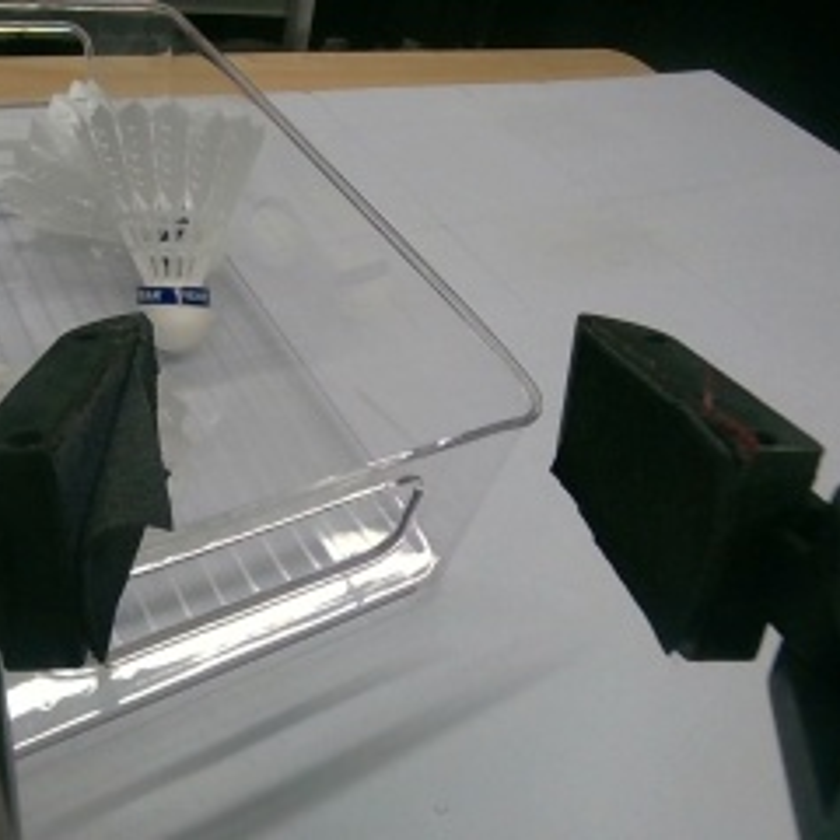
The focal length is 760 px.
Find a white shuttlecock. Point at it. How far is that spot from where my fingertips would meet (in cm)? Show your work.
Where the fingertips would meet: at (360, 388), depth ≈ 10.8 cm
White shuttlecock: at (54, 187), depth ≈ 27.2 cm
Forward = object depth − fingertip depth = 27.2 − 10.8 = 16.4 cm
Right of the fingertips ≈ -10.3 cm
Down from the fingertips ≈ -7.9 cm
Straight-line distance = √(forward² + right² + down²) = √(16.4² + (-10.3)² + (-7.9)²) = 20.9 cm
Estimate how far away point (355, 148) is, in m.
0.431
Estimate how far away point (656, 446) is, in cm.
8.7
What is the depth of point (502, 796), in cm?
19.8
